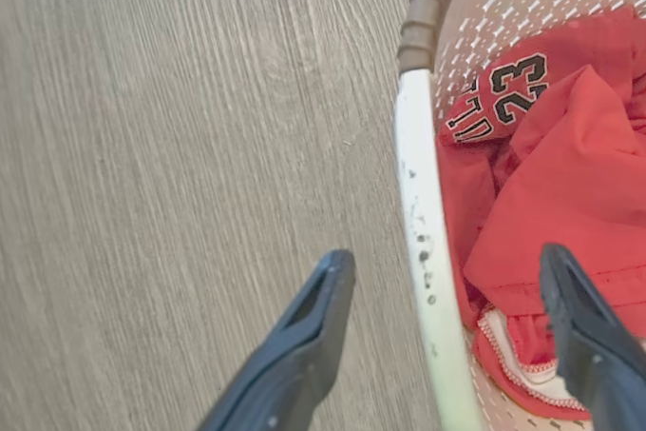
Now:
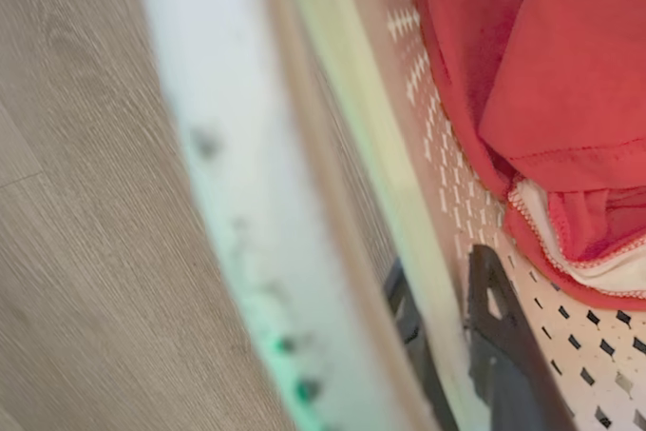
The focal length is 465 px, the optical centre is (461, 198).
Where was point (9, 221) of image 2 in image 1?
out of view
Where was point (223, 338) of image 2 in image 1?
out of view
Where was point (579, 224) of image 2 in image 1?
moved
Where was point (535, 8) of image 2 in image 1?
moved
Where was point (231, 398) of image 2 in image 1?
out of view
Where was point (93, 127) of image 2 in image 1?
out of view
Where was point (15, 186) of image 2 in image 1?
out of view
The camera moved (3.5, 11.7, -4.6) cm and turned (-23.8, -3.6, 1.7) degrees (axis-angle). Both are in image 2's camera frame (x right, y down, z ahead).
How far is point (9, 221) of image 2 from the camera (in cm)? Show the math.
Match in image 1: out of view, so can't triangulate
Estimated depth ≈ 37.2 cm
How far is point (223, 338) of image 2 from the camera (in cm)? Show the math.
Match in image 1: out of view, so can't triangulate
Estimated depth ≈ 43.3 cm
